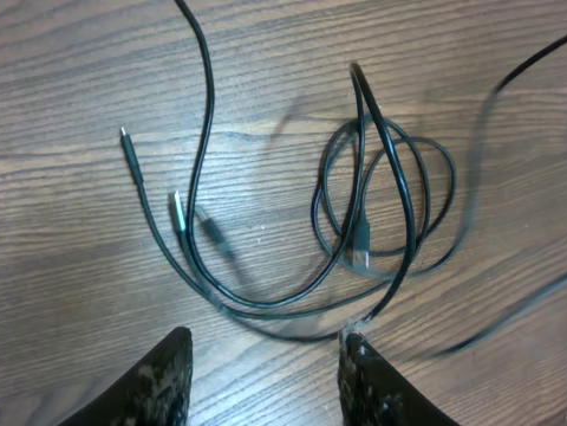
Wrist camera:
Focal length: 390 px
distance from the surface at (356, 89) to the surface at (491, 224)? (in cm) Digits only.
19.5
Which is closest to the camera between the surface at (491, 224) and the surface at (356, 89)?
surface at (356, 89)
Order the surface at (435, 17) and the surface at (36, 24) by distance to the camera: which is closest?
surface at (36, 24)
